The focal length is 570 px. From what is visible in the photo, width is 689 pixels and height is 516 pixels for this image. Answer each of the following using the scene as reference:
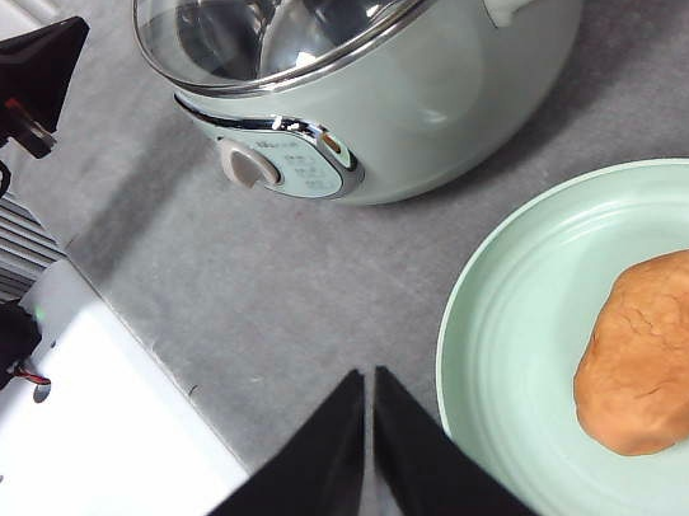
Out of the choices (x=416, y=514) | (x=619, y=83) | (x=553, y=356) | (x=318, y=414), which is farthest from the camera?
(x=619, y=83)

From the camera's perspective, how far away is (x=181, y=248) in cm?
45.7

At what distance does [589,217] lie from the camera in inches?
11.68

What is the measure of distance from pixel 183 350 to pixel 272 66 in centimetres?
21.4

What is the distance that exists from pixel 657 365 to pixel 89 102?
0.586 metres

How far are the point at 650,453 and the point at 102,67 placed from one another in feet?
2.031

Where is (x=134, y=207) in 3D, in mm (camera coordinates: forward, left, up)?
(506, 182, 44)

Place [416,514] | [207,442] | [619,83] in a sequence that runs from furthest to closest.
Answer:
[207,442] > [619,83] > [416,514]

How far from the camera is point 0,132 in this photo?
380 mm

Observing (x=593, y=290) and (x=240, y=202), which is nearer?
(x=593, y=290)

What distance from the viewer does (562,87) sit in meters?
0.349

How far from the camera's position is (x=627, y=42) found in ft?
1.112

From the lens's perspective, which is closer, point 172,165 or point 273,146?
point 273,146

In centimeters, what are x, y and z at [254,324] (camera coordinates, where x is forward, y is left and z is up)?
(39.3, 6.1, -4.5)

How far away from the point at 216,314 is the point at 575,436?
0.821ft

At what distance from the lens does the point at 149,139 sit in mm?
534

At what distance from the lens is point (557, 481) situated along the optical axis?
0.864ft

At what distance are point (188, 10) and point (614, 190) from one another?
27.9 centimetres

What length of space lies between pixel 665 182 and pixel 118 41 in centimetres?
57.1

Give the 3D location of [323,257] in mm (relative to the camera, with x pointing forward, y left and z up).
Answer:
(387, 14, 0)

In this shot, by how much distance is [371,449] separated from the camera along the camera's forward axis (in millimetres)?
279

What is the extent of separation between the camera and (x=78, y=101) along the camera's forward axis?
2.042ft

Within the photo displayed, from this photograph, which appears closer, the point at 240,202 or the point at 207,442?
the point at 207,442
